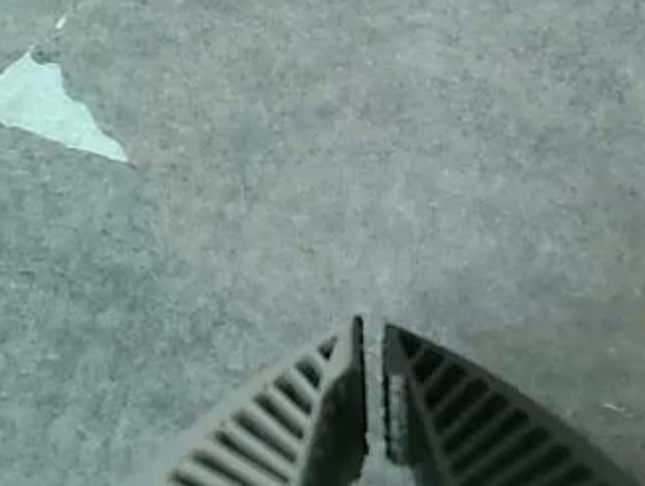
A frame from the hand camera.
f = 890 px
- the pale scrap at pixel (x=46, y=103) distance to camera: 18 centimetres.
- the point at (x=509, y=485) range from camera: 9 centimetres.
- the point at (x=642, y=334) camera distance: 18 centimetres.
- viewer distance to the point at (x=500, y=435): 10 centimetres.
